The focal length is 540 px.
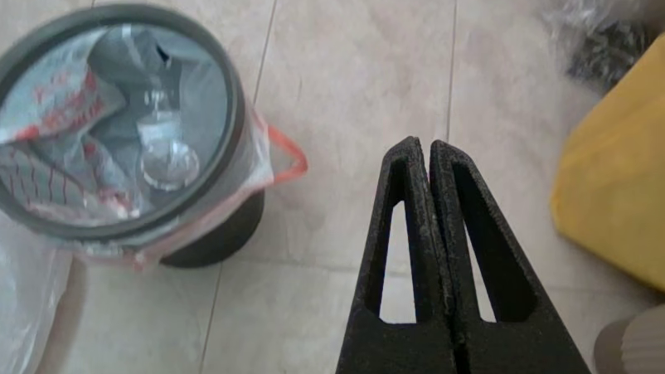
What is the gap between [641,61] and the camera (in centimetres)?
55.5

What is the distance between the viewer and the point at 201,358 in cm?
72.3

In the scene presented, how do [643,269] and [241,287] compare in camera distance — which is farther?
[241,287]

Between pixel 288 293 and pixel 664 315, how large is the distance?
46.6 centimetres

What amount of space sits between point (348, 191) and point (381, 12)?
314 millimetres

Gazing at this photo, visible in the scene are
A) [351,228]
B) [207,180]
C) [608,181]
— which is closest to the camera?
[207,180]

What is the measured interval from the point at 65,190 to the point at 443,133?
50.9 cm

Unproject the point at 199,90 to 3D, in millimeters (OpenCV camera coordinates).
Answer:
(-143, -104, 593)

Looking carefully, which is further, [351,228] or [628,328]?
[351,228]

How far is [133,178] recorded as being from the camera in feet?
2.205

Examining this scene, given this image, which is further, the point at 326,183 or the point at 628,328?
the point at 326,183

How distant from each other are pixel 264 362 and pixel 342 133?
0.343 meters

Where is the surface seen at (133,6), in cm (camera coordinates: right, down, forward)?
(-21.3, -19.5, 59.3)

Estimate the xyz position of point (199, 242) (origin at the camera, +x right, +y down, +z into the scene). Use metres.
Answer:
(-0.165, 0.069, 0.687)

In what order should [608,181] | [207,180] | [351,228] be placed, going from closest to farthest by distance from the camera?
[207,180] < [608,181] < [351,228]

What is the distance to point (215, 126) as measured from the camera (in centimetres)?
56.9

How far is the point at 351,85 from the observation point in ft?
2.750

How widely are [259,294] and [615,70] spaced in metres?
0.617

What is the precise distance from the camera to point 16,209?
0.521 metres

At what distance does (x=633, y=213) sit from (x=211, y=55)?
515mm

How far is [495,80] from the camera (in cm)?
82.4

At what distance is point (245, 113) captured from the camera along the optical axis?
0.560 meters

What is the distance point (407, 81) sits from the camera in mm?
832
